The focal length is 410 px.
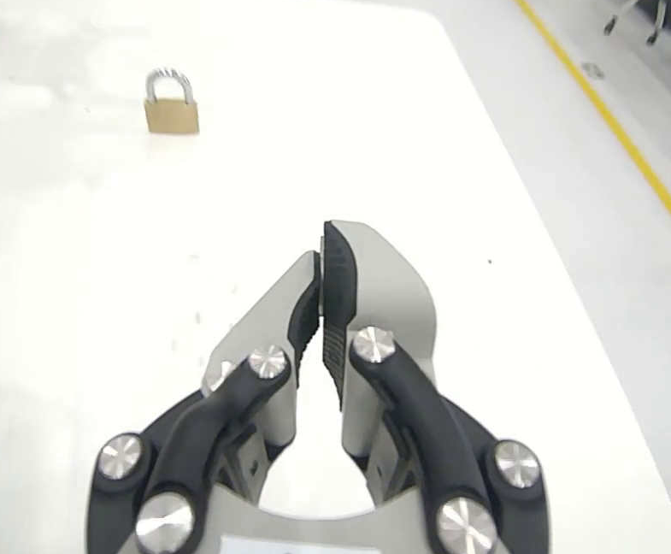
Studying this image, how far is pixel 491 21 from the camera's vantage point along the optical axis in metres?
2.348

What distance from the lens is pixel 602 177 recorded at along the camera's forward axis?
71.61 inches

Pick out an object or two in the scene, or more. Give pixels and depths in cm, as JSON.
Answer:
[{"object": "padlock", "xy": [171, 108], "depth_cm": 34.3}]

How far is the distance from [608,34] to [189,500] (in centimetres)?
345.4

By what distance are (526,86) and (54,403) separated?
7.812ft

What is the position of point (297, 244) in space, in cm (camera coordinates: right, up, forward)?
(-2.9, 2.6, 33.0)

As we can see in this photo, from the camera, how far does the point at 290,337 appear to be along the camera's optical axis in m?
0.095

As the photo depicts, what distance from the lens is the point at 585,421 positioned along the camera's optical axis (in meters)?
0.317

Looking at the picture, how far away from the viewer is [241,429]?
0.077 meters

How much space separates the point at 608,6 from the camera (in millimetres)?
2842

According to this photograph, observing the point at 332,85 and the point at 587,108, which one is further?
the point at 587,108

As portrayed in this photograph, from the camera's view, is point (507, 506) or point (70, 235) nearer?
point (507, 506)

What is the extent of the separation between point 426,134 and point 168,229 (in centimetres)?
28.3

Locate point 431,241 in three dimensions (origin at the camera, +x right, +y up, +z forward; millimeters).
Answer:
(84, 31, 365)

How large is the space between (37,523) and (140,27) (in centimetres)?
48.1

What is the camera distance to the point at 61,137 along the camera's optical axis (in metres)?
0.333

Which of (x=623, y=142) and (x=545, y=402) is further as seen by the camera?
(x=623, y=142)

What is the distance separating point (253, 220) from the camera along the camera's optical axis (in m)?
0.332
